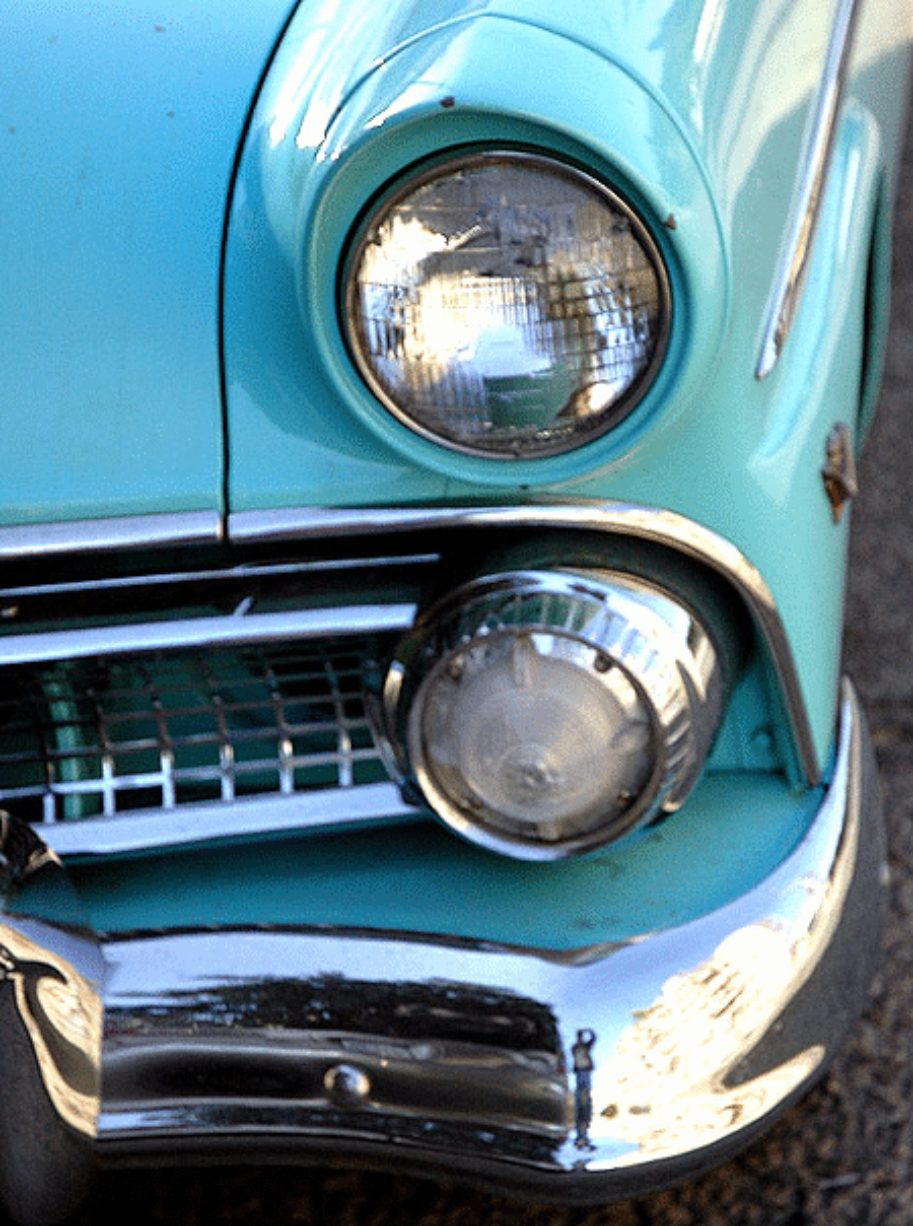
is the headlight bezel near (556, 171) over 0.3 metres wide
no

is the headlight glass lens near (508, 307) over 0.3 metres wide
no

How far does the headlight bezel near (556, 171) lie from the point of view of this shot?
1.29 metres

